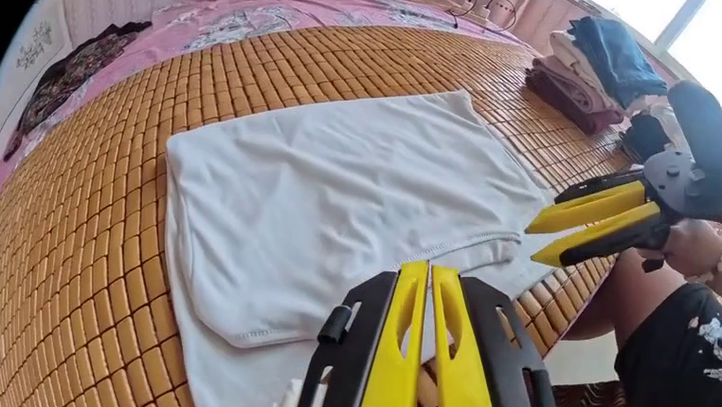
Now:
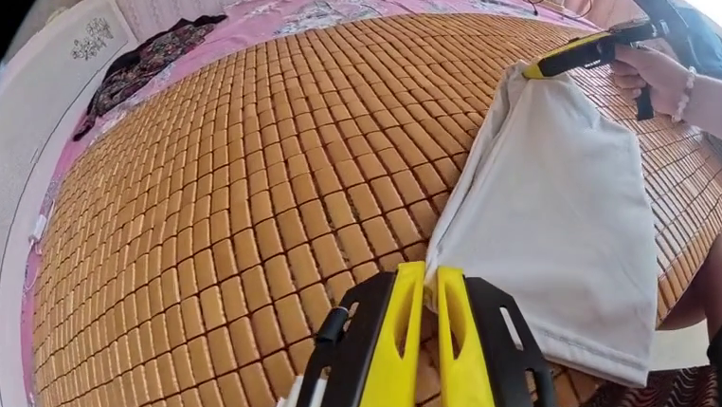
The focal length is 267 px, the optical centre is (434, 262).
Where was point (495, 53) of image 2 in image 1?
[395, 69]
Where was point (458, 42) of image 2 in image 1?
[358, 57]
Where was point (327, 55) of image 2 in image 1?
[223, 75]
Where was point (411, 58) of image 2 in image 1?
[303, 77]
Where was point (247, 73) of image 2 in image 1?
[147, 95]
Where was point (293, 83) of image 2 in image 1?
[182, 109]
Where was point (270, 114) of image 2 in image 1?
[155, 145]
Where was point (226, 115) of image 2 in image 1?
[120, 145]
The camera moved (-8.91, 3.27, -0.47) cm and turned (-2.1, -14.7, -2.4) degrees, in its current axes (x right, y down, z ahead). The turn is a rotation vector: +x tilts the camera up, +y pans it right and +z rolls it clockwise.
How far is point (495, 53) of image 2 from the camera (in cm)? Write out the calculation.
In image 1: (395, 69)
Lens distortion: too large to triangulate
Estimated depth ~ 55.5 cm
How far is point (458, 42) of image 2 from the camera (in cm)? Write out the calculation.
In image 1: (358, 57)
Lens distortion: too large to triangulate
Estimated depth ~ 56.0 cm
